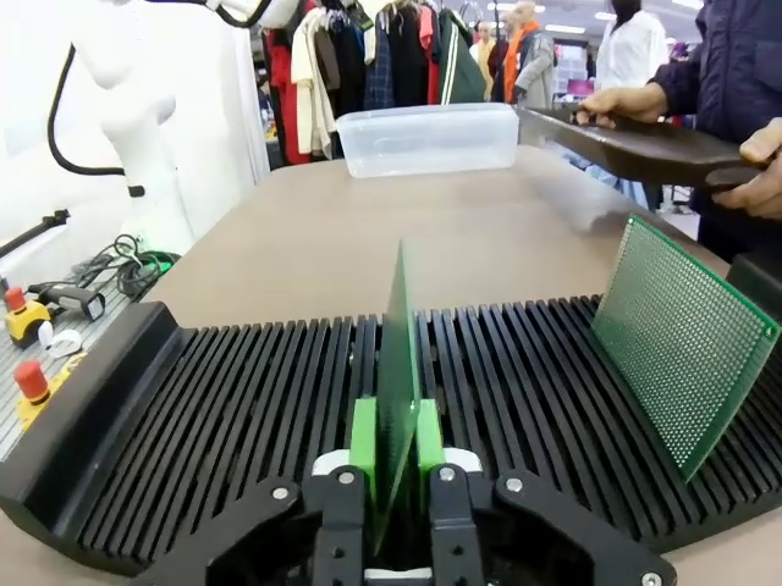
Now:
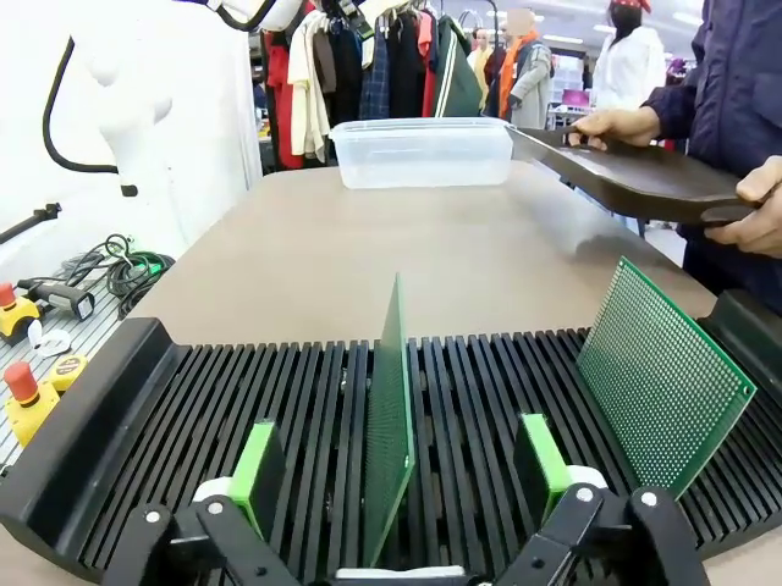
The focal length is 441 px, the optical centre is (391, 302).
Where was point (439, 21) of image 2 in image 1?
[439, 14]
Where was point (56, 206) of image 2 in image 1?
[65, 213]
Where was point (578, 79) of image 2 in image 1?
[582, 69]
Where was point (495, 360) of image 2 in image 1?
[507, 328]
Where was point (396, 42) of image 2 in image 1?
[398, 36]
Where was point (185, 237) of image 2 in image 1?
[193, 234]
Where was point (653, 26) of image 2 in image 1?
[653, 11]
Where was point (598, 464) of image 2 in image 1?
[618, 425]
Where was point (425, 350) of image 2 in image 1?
[435, 322]
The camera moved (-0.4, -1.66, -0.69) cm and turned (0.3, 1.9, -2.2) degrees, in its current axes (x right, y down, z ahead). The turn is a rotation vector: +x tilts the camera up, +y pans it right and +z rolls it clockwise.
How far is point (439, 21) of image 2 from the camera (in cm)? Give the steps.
Match in image 1: (439, 14)
Lens distortion: too large to triangulate
Depth by eye ≈ 165.3 cm
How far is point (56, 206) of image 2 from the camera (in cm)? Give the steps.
Match in image 1: (65, 213)
Lens distortion: too large to triangulate
Depth by eye ≈ 103.5 cm
